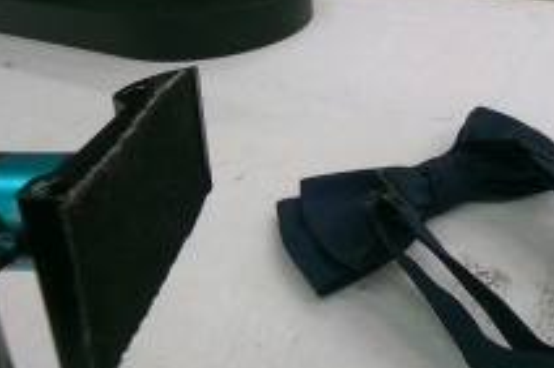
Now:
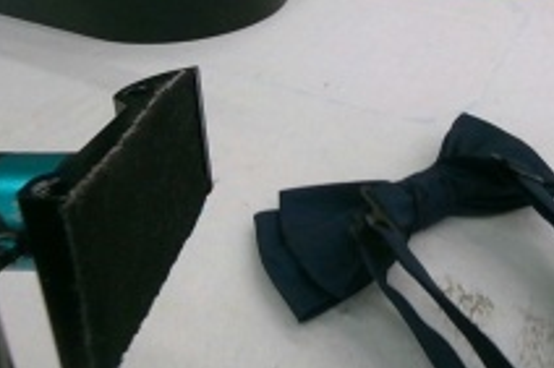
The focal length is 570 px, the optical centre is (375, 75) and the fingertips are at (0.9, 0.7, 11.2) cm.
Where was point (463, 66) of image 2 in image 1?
[482, 70]
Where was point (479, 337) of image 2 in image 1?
[495, 301]
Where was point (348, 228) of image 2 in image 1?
[365, 206]
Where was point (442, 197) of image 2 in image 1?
[459, 180]
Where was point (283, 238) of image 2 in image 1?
[304, 221]
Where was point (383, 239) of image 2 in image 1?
[398, 213]
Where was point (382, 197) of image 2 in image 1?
[399, 179]
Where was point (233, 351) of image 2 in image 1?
[256, 323]
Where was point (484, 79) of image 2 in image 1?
[502, 81]
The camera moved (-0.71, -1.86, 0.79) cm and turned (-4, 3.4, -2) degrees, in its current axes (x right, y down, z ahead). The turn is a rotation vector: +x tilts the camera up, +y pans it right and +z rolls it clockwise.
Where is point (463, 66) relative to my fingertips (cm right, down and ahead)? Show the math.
In image 1: (482, 70)
Lens distortion: small
Corrected for the turn = (482, 70) rotated by (4, -3.4, 2) degrees = (448, 33)
Parallax in y = 33 - 66 = -33 px
Pixels from centre = 33 - 75 = -42 px
Depth = (focal length * move down - pixels from centre * move ahead) / parallax = (570 * (-1.86) - (-42) * 0.79) / (-33) = (-1060.2 - (-33.18)) / (-33) = -1027.02 / (-33) = 31.1 cm
Right of the camera = (x - centre x) * depth / focal length = (463 - 375) * 31.1 / 570 = 4.8 cm
Down from the camera = (y - centre y) * depth / focal length = (66 - 75) * 31.1 / 570 = -0.5 cm
Offset = (right, down, depth) - fingertips = (4.8, -0.5, 31.1) - (0.9, 0.7, 11.2) = (3.9, -1.2, 19.9) cm
If I closed now, would that point be between the fingertips? no
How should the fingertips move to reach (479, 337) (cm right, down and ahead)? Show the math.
In image 1: (495, 301)
Lens distortion: small
Corrected for the turn = (495, 301) rotated by (4, -3.4, 2) degrees = (451, 257)
Parallax in y = 257 - 337 = -80 px
Pixels from centre = 257 - 75 = 182 px
Depth = (focal length * move down - pixels from centre * move ahead) / parallax = (570 * (-1.86) - 182 * 0.79) / (-80) = (-1060.2 - 143.78) / (-80) = -1203.98 / (-80) = 15.0 cm
Right of the camera = (x - centre x) * depth / focal length = (479 - 375) * 15.0 / 570 = 2.7 cm
Down from the camera = (y - centre y) * depth / focal length = (337 - 75) * 15.0 / 570 = 6.9 cm
Offset = (right, down, depth) - fingertips = (2.7, 6.9, 15.0) - (0.9, 0.7, 11.2) = (1.8, 6.2, 3.8) cm
If I closed now, would that point be between the fingertips? no
